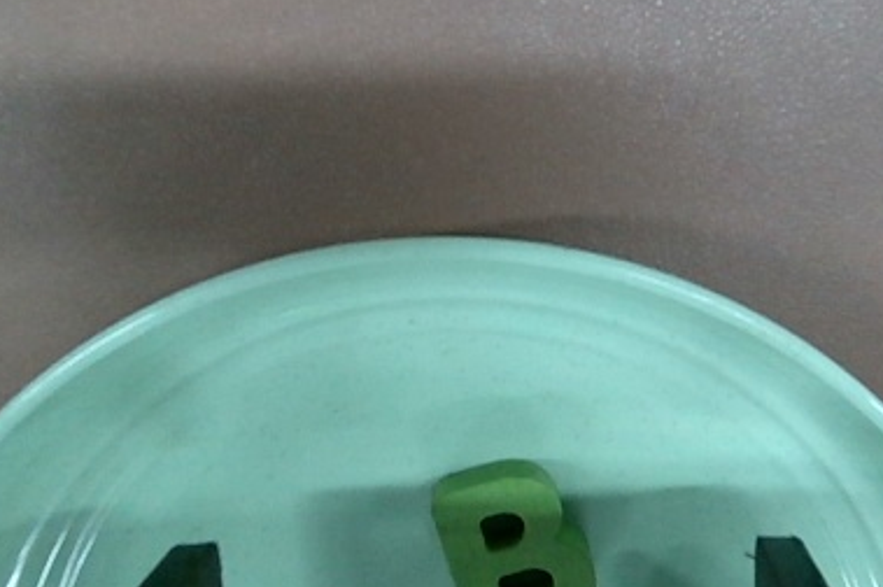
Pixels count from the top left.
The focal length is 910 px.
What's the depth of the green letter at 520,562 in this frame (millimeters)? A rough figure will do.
157
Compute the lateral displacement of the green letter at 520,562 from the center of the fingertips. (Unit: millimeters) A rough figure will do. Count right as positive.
6
